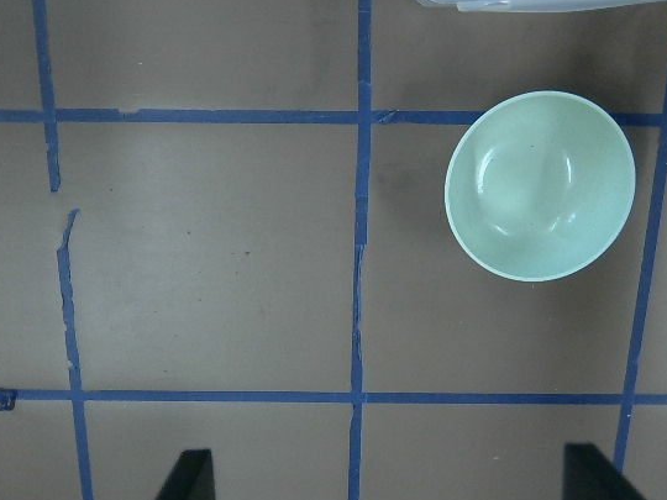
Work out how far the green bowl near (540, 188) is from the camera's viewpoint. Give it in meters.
roughly 0.455 m
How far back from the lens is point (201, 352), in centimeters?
roughly 49.9 cm
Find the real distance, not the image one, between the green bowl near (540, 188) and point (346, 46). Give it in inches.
roughly 7.5 in
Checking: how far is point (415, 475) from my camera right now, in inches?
roughly 20.6 in
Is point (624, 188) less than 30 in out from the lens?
yes
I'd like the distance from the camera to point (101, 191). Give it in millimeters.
roughly 466 mm
